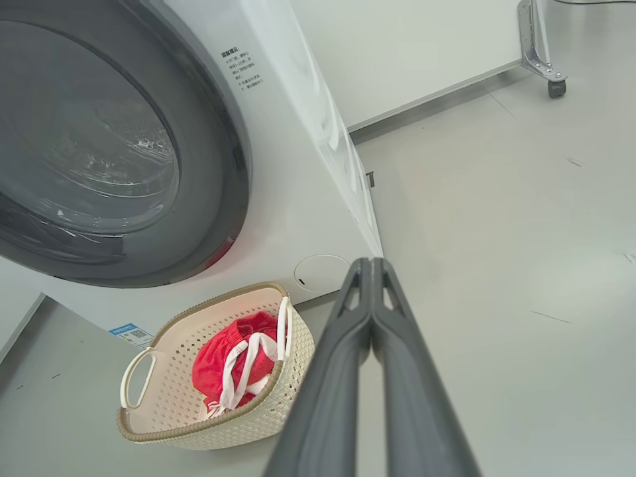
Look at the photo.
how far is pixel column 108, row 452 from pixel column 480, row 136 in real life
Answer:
about 115cm
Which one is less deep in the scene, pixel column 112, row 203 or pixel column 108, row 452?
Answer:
pixel column 112, row 203
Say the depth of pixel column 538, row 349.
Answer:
about 43cm
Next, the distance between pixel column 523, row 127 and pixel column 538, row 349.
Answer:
about 64cm
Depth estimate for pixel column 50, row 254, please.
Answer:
about 54cm
